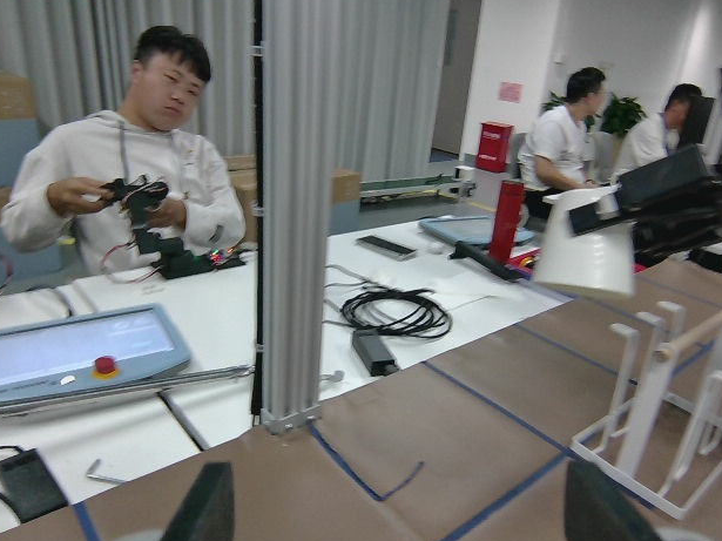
Prompt: Is the surface at (316, 284) more remote from the camera than the surface at (224, 201)?
Response: no

Prompt: Estimate how far from the lens the surface at (395, 529) is.
Response: roughly 0.496 metres

Prompt: Is it the surface at (156, 281) or the surface at (449, 286) that's farther from the camera?
Response: the surface at (449, 286)

Prompt: closer one? the surface at (181, 225) / the surface at (460, 250)
Response: the surface at (181, 225)

